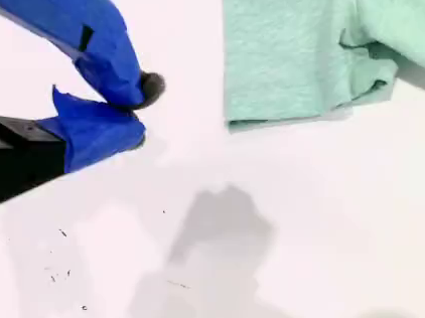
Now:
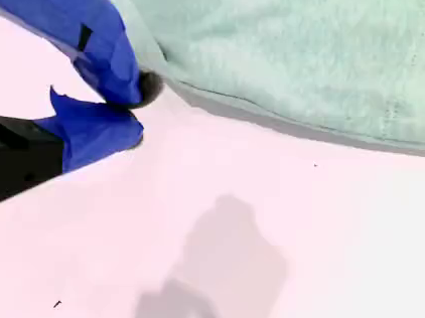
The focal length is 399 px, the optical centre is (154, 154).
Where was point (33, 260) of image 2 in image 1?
[296, 234]
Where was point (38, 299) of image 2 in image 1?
[301, 292]
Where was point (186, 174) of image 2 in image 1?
out of view
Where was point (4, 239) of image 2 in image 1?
[238, 183]
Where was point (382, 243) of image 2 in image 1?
out of view
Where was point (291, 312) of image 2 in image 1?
out of view
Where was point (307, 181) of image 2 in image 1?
out of view
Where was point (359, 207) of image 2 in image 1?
out of view
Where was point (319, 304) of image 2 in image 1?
out of view
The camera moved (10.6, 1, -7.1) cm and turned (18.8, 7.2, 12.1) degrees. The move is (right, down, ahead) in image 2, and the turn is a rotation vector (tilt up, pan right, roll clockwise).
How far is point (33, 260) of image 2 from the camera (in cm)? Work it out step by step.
Match in image 1: (296, 234)
Lens distortion: small
Without the rotation = (296, 234) rotated by (-18.8, -7.2, -12.1) degrees = (283, 347)
Disparity in x = 283 - 33 = 250 px
Pixels from centre = 283 - 154 = 129 px
Depth = (focal length × move right - pixels from centre × move ahead) / disparity = (399 × 10.6 - 129 × (-7.1)) / 250 = (4229.4 - (-915.9)) / 250 = 5145.3 / 250 = 20.6 cm
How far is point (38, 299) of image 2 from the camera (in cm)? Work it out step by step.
Match in image 1: (301, 292)
Lens distortion: small
Without the rotation = (301, 292) rotated by (-18.8, -7.2, -12.1) degrees = (310, 415)
Disparity in x = 310 - 38 = 272 px
Pixels from centre = 310 - 154 = 156 px
Depth = (focal length × move right - pixels from centre × move ahead) / disparity = (399 × 10.6 - 156 × (-7.1)) / 272 = (4229.4 - (-1107.6)) / 272 = 5337 / 272 = 19.6 cm
